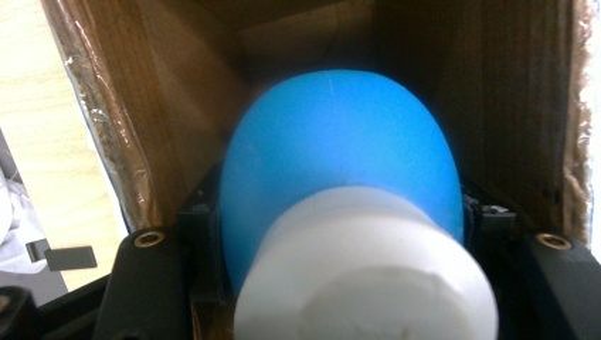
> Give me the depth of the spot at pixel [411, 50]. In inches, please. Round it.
It's 6 inches away.
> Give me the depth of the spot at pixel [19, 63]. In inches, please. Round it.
It's 9 inches away.
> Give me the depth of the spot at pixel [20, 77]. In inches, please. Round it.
It's 9 inches away.
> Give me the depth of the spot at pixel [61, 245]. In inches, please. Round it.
It's 10 inches away.
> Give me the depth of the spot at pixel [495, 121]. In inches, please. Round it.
It's 3 inches away.
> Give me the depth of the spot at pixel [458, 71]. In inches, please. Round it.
It's 4 inches away.
